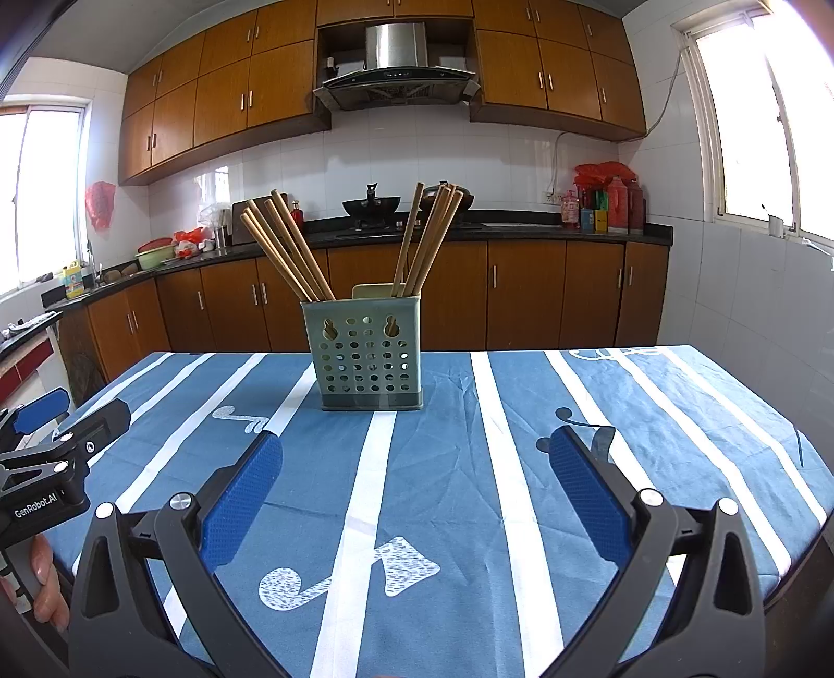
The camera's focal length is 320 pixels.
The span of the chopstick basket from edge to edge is 0.13 m.
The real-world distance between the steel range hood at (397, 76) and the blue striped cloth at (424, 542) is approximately 1.81 m.
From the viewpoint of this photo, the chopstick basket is 0.36 m away.
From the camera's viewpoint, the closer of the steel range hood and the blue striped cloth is the blue striped cloth.
